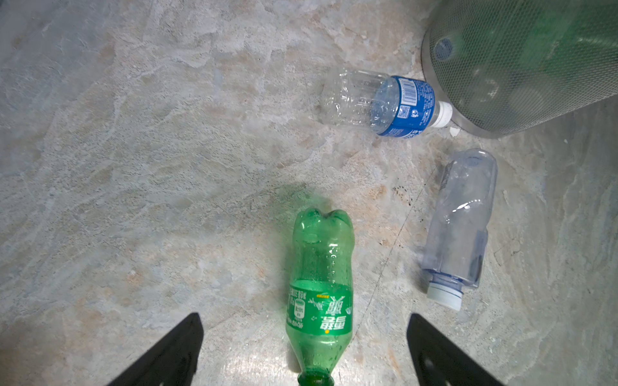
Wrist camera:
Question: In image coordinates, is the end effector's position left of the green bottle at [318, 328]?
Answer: yes

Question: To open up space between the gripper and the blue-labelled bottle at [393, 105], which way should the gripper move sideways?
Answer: left

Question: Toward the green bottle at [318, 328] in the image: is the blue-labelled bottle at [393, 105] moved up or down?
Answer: down

